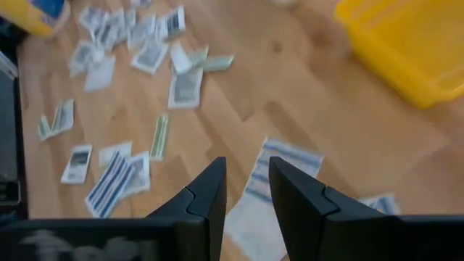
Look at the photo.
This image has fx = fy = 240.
Operator: Should a hand pushing the blue-striped white packet at (102, 199) toward the gripper rest on its left side, camera's view?
Robot: yes
Operator: If the yellow bin at (407, 32) were pushed a little toward the right edge of the frame, would it get farther from the centre?
Robot: yes
